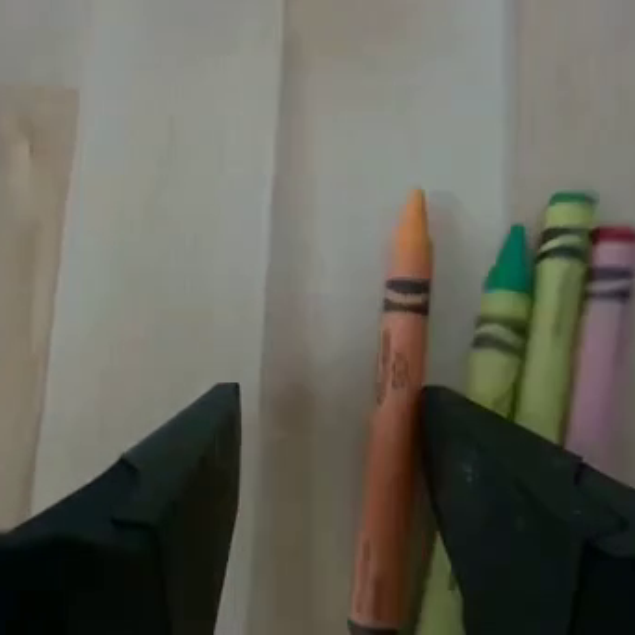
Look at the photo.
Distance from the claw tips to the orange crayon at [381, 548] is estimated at 25 mm.
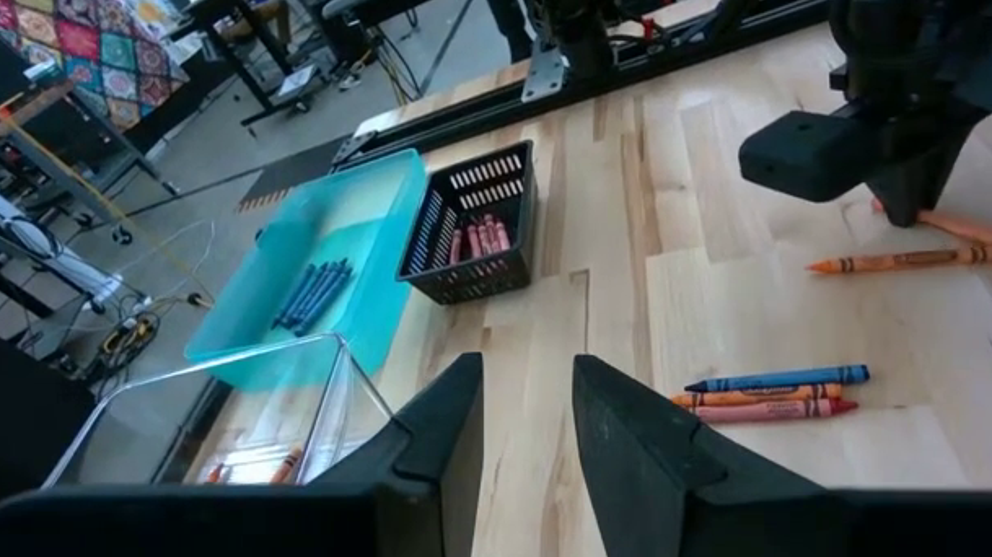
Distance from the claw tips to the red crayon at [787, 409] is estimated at 230 mm.
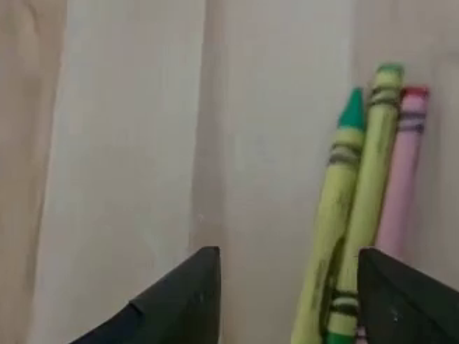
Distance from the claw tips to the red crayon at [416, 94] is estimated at 64 mm.
